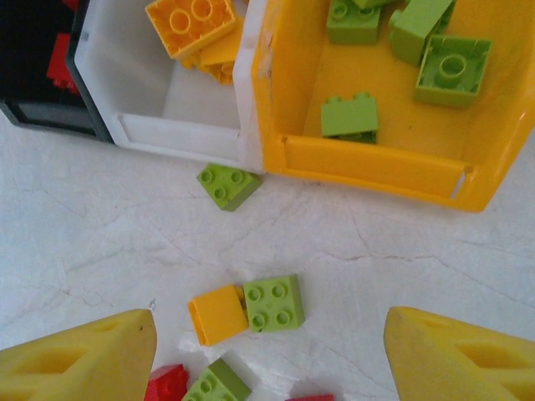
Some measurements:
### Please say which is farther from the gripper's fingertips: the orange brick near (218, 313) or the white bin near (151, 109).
white bin

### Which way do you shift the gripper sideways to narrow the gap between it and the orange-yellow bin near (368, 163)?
right

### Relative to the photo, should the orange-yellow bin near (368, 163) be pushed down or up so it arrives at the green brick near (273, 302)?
down

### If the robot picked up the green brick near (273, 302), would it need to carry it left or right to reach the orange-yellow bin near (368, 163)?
right

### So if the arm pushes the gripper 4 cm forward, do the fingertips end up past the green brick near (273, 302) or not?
no

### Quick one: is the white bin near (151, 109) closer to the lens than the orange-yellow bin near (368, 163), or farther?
farther

